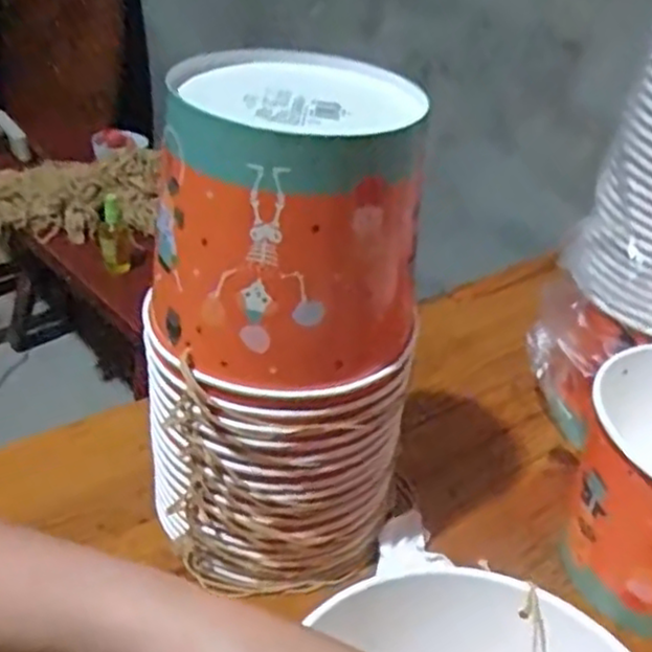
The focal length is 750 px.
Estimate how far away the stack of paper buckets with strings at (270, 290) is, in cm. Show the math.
Edges: (295, 52), (263, 595)
Real size: about 32.9 cm
Size in the image = sqrt((295 - 263)^2 + (595 - 52)^2) = 544 px
Distance = focal length * real size / size in the image = 750 * 32.9 / 544 = 45.4 cm
